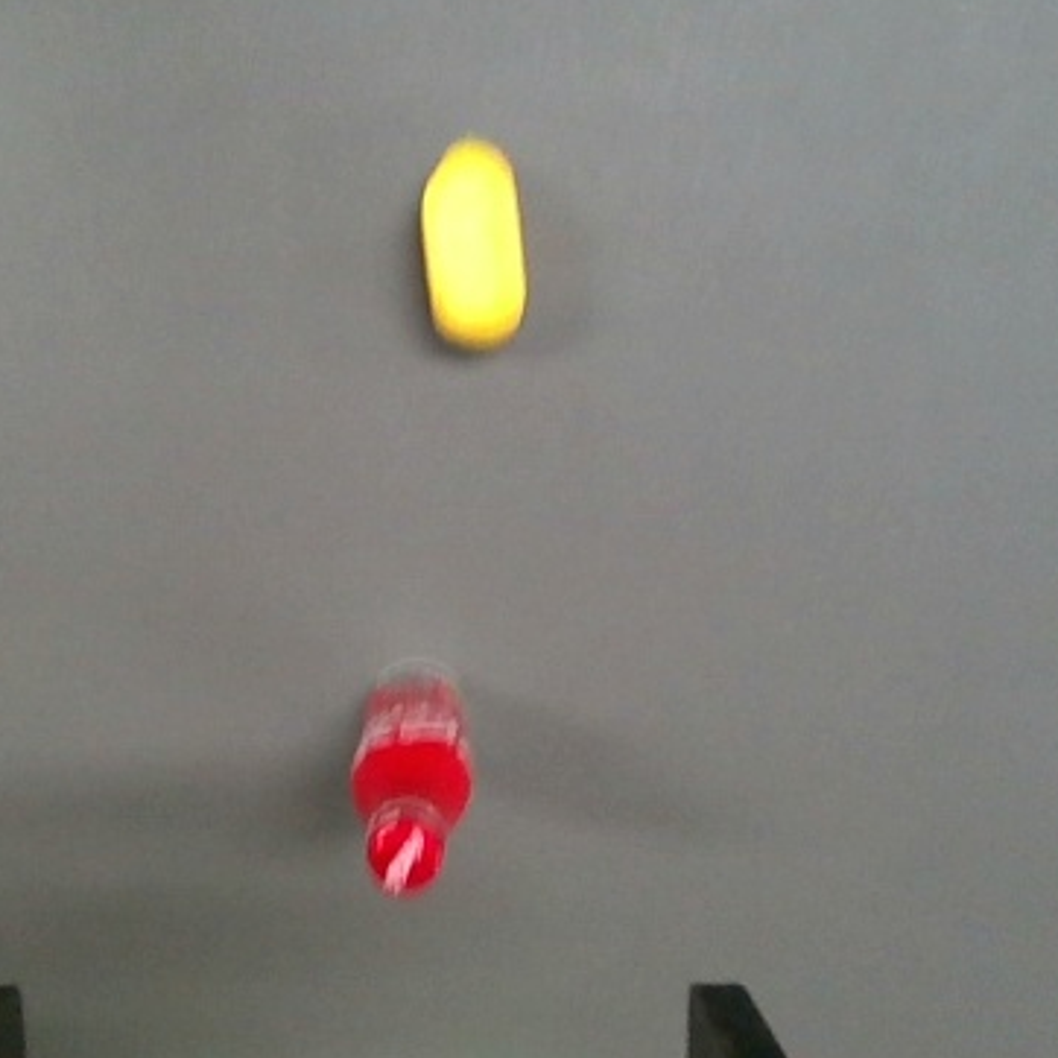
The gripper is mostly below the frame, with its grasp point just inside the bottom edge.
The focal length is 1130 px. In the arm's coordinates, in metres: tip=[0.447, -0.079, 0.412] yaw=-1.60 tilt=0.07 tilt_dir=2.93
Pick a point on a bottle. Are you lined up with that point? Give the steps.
Bottle: pixel (410, 778)
Where the gripper would land: (408, 561)
Offset right in the picture ≈ 0.002 m
Offset up in the picture ≈ -0.069 m
Picture right, in the arm's axes = (cos(yaw), sin(yaw)) = (cos(-1.60), sin(-1.60)) = (-0.029, -1.000)
Picture up, in the arm's axes = (-sin(yaw), cos(yaw)) = (1.000, -0.029)
Move = offset right * picture right + offset up * picture up = 0.002 * (-0.029, -1.000) + (-0.069) * (1.000, -0.029) = (-0.069, 0.000) m
New position = tip + move = (0.447, -0.079) + (-0.069, 0.000) = (0.378, -0.079) m
Distance to move = sqrt((-0.069)^2 + 0.000^2) = 0.069 m
Lined up (within 0.02 m)? 0.069 >= 0.02, so no
